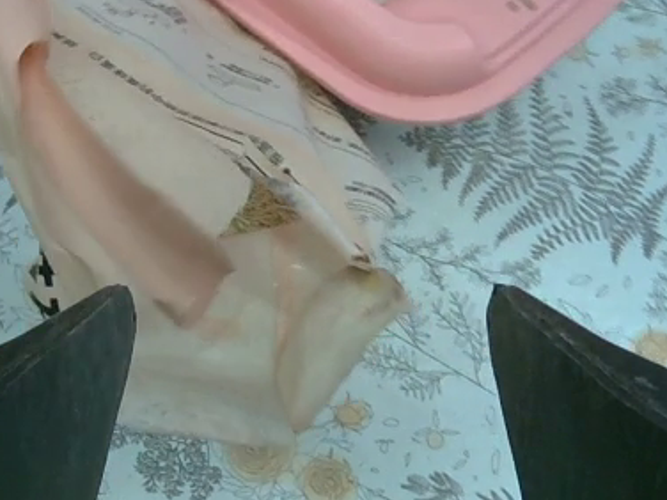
Query: If I'm looking through this camera, how far away is the spot at (146, 488)? I need it in millimetres.
Result: 392 mm
Query: How much more remote from the camera is the spot at (408, 139) than the spot at (323, 240)? I need it in millimetres.
Result: 160 mm
Query: Identify whichever of the spot at (531, 71) and the spot at (559, 286) lies farther from the camera.
Result: The spot at (559, 286)
Query: what is distance between the spot at (531, 71) and the spot at (659, 330)
I need it in millimetres.
Result: 174 mm
